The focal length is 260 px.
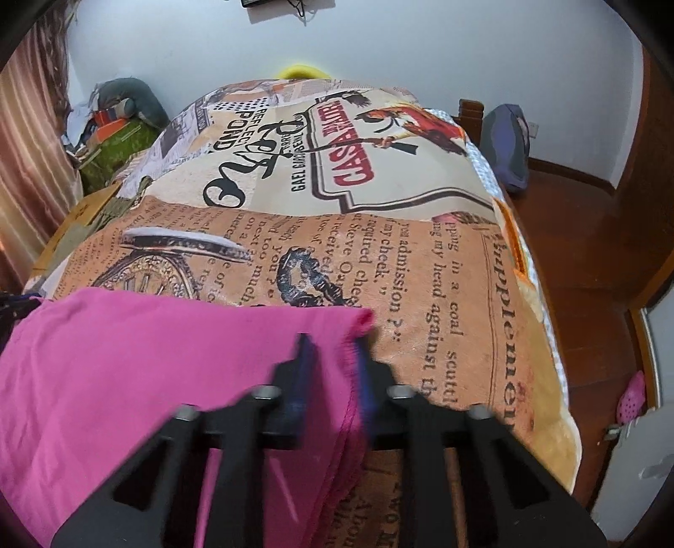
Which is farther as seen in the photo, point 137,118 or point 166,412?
point 137,118

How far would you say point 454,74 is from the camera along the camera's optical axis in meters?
0.85

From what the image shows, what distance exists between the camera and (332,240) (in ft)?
0.55

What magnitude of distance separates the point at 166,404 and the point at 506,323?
0.19m

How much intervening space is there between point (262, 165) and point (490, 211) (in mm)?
235

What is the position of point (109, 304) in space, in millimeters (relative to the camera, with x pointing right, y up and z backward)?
(-155, -18, -133)

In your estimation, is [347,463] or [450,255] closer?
[347,463]

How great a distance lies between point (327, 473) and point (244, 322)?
3.18 inches

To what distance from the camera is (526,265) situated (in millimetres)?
200

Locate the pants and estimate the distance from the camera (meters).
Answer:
(139, 363), 0.109 meters

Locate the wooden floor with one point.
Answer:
(590, 253)

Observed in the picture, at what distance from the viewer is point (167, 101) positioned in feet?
3.58

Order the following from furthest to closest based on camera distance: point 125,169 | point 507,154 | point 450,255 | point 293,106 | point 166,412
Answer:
point 507,154, point 125,169, point 293,106, point 450,255, point 166,412

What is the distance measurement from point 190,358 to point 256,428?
0.07 m

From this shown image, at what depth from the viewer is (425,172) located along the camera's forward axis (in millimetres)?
205

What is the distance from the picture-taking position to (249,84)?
1.574 ft

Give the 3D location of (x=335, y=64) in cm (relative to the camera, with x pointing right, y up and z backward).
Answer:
(2.9, 103.7, -93.7)

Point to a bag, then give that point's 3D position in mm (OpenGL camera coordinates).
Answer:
(508, 148), at (808, 590, -854)

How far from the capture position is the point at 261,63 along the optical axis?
0.94 metres

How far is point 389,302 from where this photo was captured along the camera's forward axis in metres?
0.14
